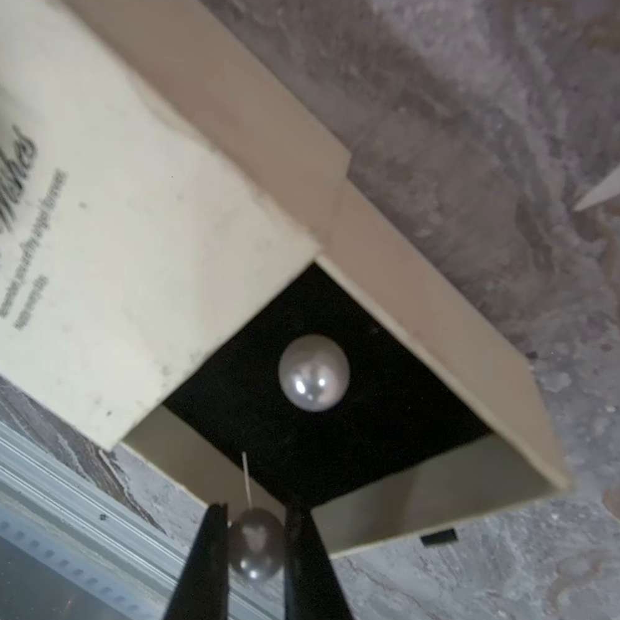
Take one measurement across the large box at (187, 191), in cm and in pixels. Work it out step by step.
Actual size ≈ 8.3 cm
Opposite edges: (5, 376), (287, 91)
Size in the image = √((287 − 5)² + (376 − 91)²) = 401 px
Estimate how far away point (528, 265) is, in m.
0.09
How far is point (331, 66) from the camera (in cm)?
7.7
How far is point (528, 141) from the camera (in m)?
0.07
